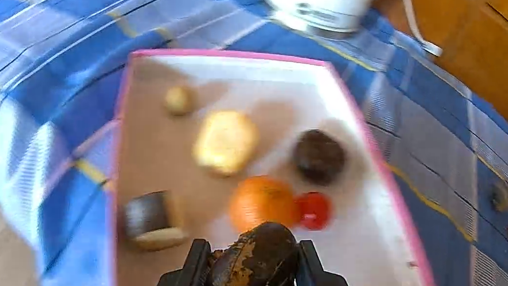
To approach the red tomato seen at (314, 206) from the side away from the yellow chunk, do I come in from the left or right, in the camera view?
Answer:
right
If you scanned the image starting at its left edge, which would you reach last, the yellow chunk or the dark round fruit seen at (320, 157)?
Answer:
the dark round fruit
